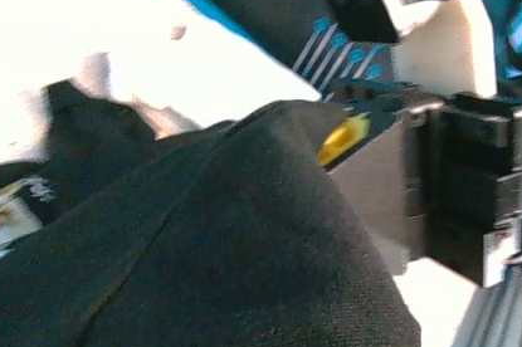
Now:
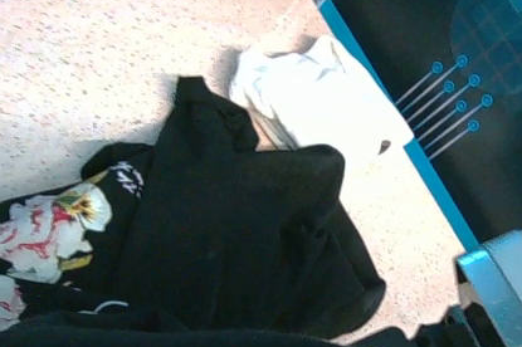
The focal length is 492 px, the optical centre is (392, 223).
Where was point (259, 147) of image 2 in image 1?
[158, 137]
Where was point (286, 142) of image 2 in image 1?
[185, 128]
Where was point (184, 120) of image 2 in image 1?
[67, 127]
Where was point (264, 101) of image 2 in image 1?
[150, 92]
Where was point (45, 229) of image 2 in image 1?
out of view
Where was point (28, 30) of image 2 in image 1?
out of view
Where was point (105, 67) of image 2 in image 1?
out of view
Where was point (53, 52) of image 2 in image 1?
out of view
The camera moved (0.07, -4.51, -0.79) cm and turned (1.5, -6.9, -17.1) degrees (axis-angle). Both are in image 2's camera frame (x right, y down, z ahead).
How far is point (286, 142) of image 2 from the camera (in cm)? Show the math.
Match in image 1: (185, 128)
Lens distortion: small
Without the rotation = (185, 128) rotated by (-1.5, 6.9, 17.1) degrees = (285, 99)
Disparity in y = 99 − 142 = -43 px
Pixels from centre = 99 − 223 = -124 px
Depth = (focal length × move down − pixels from centre × move ahead) ÷ disparity = (492 × (-4.51) − (-124) × (-0.79)) ÷ (-43) = (-2218.92 − 97.96) ÷ (-43) = -2316.88 ÷ (-43) = 53.9 cm
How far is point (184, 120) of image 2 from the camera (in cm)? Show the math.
Match in image 1: (67, 127)
Lens distortion: small
Without the rotation = (67, 127) rotated by (-1.5, 6.9, 17.1) degrees = (184, 69)
Disparity in y = 69 − 120 = -51 px
Pixels from centre = 69 − 223 = -154 px
Depth = (focal length × move down − pixels from centre × move ahead) ÷ disparity = (492 × (-4.51) − (-154) × (-0.79)) ÷ (-51) = (-2218.92 − 121.66) ÷ (-51) = -2340.58 ÷ (-51) = 45.9 cm
